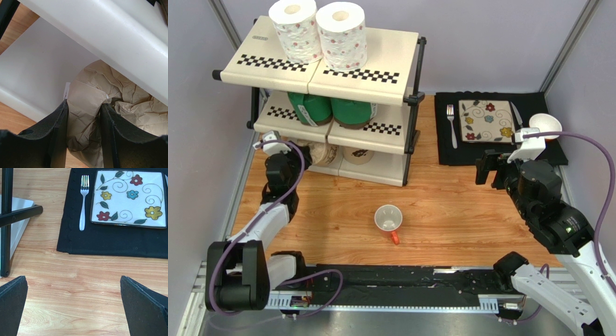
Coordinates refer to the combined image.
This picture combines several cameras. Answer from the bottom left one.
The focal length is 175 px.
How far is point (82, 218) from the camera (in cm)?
51.4
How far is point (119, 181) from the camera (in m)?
0.550
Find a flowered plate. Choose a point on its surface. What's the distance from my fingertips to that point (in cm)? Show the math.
Where the fingertips would meet: at (72, 279), depth ~ 14.9 cm
Flowered plate: at (128, 199), depth ~ 52.4 cm
Forward = object depth - fingertip depth = 52.4 - 14.9 = 37.5 cm
Right of the fingertips ~ 16.5 cm
Down from the fingertips ~ -20.0 cm
Straight-line distance = sqrt(forward**2 + right**2 + down**2) = sqrt(37.5**2 + 16.5**2 + (-20.0)**2) = 45.6 cm
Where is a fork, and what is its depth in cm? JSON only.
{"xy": [83, 202], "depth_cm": 53.7}
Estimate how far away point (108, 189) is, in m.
0.541
